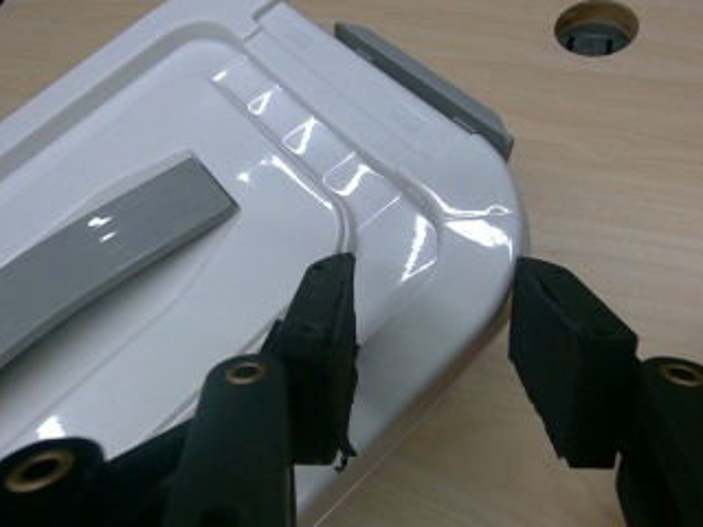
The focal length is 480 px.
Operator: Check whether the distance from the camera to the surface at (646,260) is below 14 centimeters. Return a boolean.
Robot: false
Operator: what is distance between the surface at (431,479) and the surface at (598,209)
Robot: ~16.0 centimeters
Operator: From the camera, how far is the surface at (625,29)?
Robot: ~29.0 centimeters
